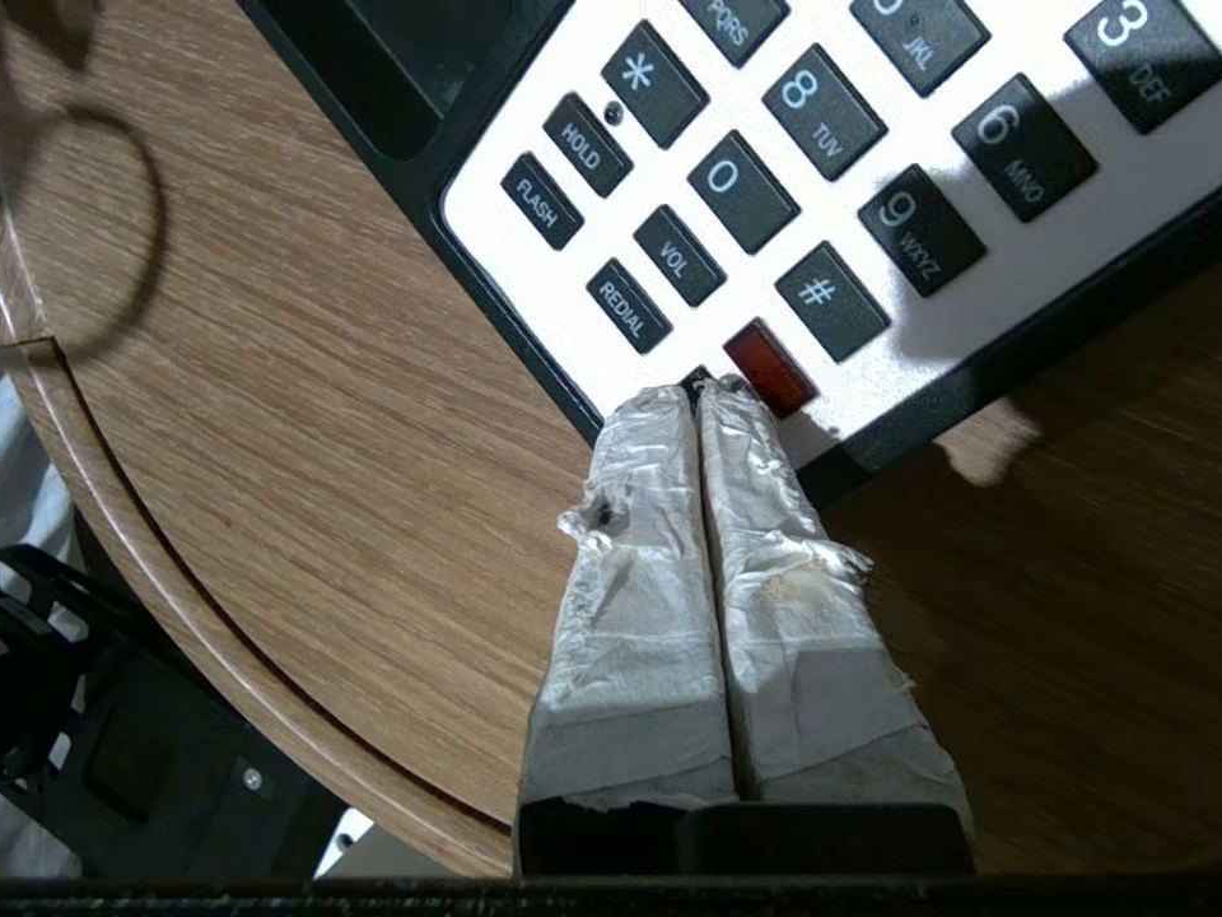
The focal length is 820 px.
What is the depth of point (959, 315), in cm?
11.3
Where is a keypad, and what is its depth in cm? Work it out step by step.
Position in the image: (829, 122)
Edge pixels: (787, 70), (858, 157)
Apparent size = √((858 − 787)² + (157 − 70)²) = 112 px
Real size ≈ 1.5 cm
Depth = focal length × real size ÷ apparent size = 820 × 1.5 ÷ 112 = 11.0 cm
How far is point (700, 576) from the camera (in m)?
0.096
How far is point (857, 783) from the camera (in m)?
0.077
